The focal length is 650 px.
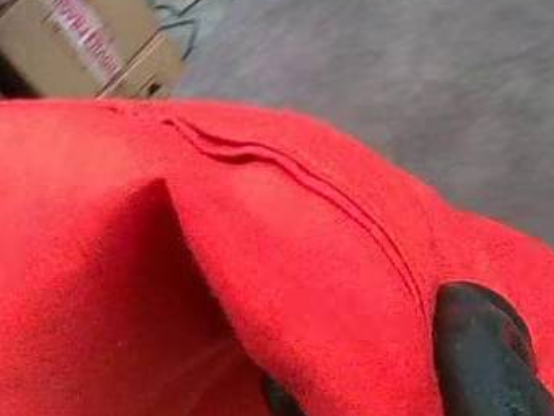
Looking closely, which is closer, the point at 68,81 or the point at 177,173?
the point at 177,173

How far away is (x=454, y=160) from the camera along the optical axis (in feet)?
0.709

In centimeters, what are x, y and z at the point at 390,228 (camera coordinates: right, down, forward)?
(1.2, 0.2, 6.8)

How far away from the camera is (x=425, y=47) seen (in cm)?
23.6

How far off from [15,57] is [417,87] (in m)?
0.808

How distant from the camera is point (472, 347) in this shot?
0.209ft

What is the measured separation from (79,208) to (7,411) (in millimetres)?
31

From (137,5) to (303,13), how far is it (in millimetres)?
795

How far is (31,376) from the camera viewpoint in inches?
2.93

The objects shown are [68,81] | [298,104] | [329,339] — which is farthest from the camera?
[68,81]

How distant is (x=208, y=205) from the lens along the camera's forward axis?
65mm

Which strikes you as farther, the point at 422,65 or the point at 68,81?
the point at 68,81

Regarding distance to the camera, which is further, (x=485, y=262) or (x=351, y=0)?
(x=351, y=0)

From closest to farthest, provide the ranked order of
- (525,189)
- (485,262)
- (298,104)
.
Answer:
(485,262) → (525,189) → (298,104)

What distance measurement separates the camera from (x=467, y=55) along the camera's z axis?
0.229 metres

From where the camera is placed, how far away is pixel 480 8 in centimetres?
23.6

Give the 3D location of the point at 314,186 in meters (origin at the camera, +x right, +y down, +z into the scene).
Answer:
(0.004, -0.002, 0.066)

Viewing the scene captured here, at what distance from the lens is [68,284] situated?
0.068m

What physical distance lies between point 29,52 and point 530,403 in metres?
0.962

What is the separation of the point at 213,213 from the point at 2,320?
2.7cm

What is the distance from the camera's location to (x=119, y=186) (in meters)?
0.067

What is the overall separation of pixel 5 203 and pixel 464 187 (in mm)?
169

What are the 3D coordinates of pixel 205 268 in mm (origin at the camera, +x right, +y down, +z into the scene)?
(-7, 6, 63)
